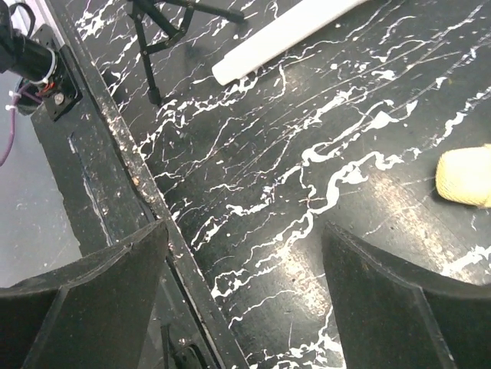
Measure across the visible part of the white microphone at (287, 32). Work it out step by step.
True size ≈ 3.2 cm
Edges: (278, 18), (294, 43)
Apparent size = √((294 - 278)² + (43 - 18)²) = 30 px
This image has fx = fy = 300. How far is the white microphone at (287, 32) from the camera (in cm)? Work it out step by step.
Distance = focal length · true size / apparent size = 300 · 3.2 / 30 = 32.0 cm
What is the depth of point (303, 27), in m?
0.32
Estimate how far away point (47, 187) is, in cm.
47.8
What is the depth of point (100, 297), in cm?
8.0
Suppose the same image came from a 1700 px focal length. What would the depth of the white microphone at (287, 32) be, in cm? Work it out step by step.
Distance = focal length · true size / apparent size = 1700 · 3.2 / 30 = 181.3 cm
